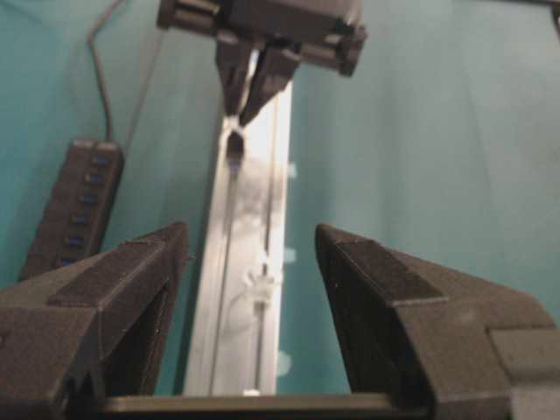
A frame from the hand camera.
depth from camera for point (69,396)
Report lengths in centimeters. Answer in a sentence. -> The scene depth at point (69,396) is 8.4cm.
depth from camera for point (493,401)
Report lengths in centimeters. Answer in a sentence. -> The scene depth at point (493,401) is 7.8cm.
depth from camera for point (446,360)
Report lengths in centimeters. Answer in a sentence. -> The scene depth at point (446,360) is 8.8cm.
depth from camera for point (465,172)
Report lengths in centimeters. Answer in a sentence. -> The scene depth at point (465,172) is 52.7cm.
